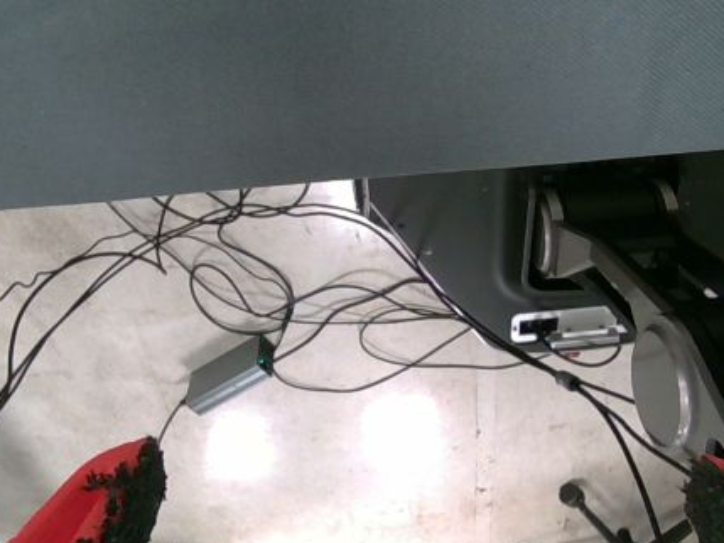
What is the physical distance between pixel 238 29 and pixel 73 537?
0.149 meters

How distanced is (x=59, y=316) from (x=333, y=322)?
0.567 m

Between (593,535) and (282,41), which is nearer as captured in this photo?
(282,41)

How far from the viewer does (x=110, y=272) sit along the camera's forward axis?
129.7 cm

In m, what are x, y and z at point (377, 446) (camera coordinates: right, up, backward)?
(0.039, -0.451, -1.669)

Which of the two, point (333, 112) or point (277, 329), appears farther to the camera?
point (277, 329)

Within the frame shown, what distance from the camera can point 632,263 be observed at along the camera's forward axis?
0.691 meters

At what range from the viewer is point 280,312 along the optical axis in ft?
4.567

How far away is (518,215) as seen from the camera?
908 millimetres

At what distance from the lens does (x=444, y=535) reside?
76.56 inches

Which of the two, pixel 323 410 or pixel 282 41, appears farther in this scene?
pixel 323 410

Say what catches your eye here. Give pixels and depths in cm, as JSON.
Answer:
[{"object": "small grey box", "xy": [228, 380], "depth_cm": 136.9}]

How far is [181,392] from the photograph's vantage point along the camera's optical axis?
1.519m

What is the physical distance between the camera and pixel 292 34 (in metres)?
0.186

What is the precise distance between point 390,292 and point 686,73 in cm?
117.6

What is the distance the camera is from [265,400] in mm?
1552

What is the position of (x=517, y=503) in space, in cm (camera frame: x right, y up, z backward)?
(45.1, -67.5, -186.2)

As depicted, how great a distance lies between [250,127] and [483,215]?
2.417 ft
